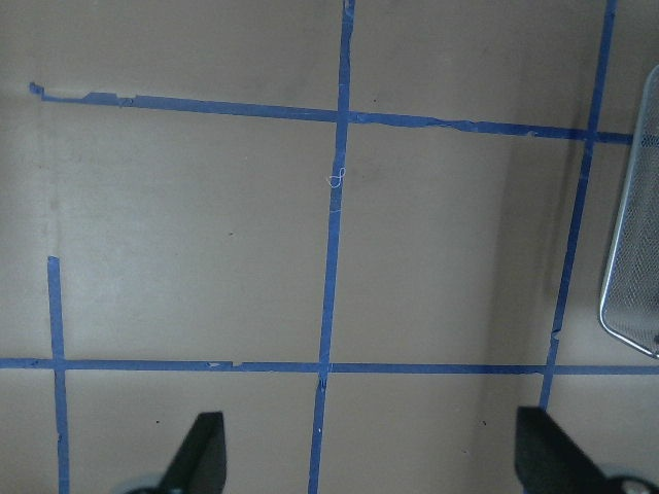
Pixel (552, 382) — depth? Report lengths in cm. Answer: 50 centimeters
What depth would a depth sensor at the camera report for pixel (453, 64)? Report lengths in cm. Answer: 42 centimeters
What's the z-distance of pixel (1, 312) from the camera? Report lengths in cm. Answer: 42 centimeters
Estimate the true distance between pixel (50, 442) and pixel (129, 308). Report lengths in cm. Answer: 15 centimeters
